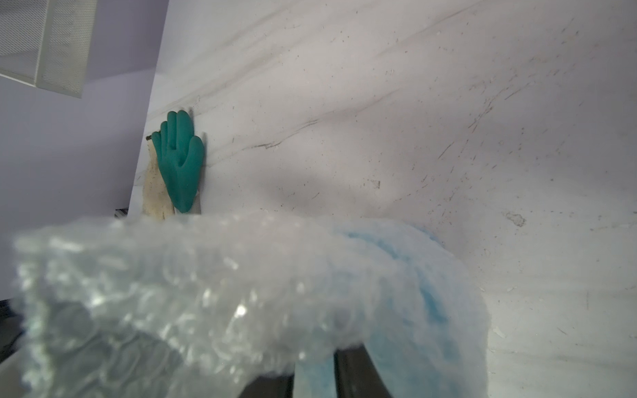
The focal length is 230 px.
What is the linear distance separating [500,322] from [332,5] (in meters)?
0.387

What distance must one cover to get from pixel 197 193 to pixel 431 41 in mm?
415

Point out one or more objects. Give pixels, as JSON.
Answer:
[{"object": "film", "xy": [163, 277]}, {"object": "light-blue wine glass", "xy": [431, 277]}]

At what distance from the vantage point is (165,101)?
48.6 centimetres

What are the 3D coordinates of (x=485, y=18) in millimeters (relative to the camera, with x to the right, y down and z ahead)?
(164, -165, 228)

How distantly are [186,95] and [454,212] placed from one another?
1.642 feet

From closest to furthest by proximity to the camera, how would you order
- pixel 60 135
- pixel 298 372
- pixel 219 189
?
pixel 298 372
pixel 219 189
pixel 60 135

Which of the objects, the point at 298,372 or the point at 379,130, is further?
the point at 379,130

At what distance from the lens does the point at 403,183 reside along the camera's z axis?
0.856 ft

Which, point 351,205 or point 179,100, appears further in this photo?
point 179,100

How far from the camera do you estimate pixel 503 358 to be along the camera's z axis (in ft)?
0.719

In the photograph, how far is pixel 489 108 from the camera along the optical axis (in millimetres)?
226

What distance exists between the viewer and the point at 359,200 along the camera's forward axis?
0.283 m

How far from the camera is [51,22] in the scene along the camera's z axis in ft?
0.994

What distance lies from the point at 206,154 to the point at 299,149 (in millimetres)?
202

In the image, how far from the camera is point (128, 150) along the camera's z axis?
0.549 m

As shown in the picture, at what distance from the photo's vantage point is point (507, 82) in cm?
22.0

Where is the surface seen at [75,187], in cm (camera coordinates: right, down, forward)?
(-54.2, -2.4, 49.2)
